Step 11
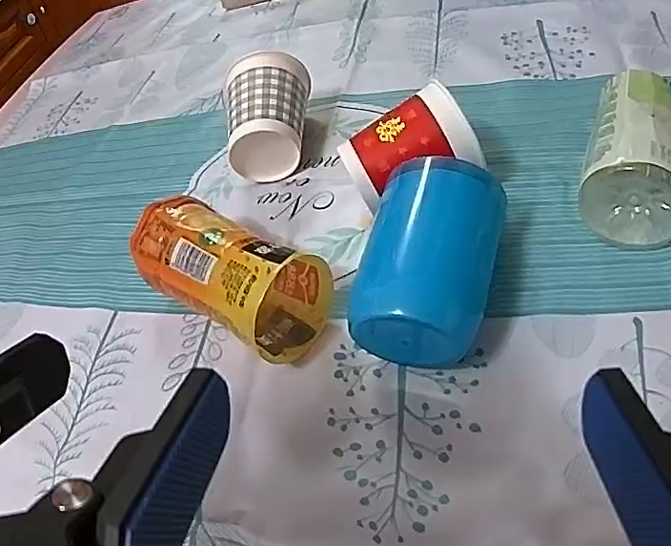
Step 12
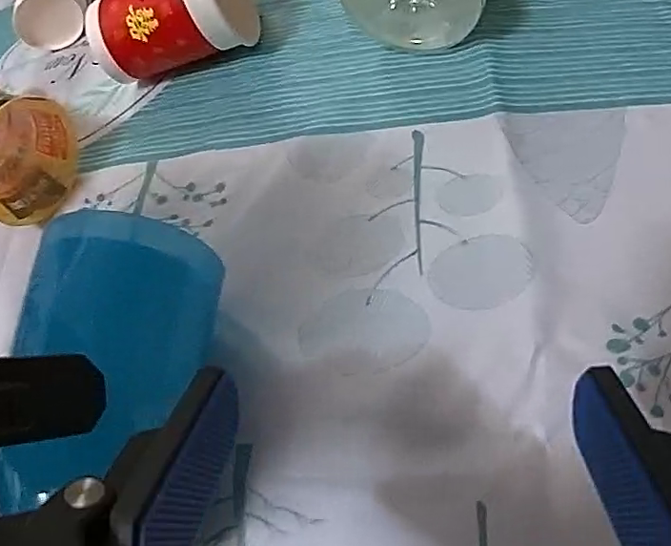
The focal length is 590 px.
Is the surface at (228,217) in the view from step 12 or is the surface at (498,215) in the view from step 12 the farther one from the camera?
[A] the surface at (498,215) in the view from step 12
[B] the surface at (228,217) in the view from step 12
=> [B]
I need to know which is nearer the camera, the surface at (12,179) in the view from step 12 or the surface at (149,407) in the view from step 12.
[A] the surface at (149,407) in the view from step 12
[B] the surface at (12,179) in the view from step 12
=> [A]
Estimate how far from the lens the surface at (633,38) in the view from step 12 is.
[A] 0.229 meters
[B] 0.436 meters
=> [A]
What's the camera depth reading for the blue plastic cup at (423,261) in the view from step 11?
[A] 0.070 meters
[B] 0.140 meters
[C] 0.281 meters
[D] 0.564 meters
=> [C]
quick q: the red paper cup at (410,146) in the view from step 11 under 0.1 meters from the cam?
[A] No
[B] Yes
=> [A]
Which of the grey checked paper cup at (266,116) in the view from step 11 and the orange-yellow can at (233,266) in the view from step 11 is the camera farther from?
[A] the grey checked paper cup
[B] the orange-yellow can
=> [A]
